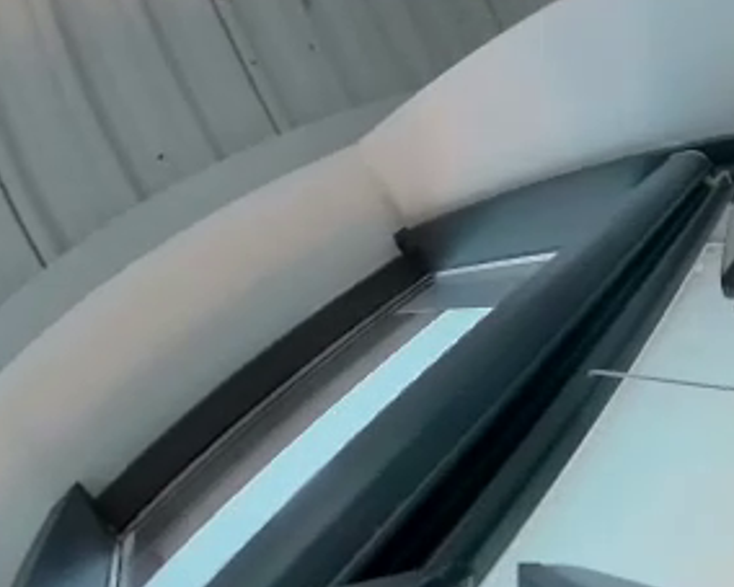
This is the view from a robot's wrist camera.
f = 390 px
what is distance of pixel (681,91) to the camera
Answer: Approximately 0.374 meters.
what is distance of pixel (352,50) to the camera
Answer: Approximately 1.324 meters.
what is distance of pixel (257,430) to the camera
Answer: Approximately 0.742 meters.
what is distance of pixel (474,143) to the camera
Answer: Approximately 0.702 meters.
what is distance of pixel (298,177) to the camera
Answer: Approximately 0.919 meters.
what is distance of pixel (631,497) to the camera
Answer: Approximately 0.159 meters.
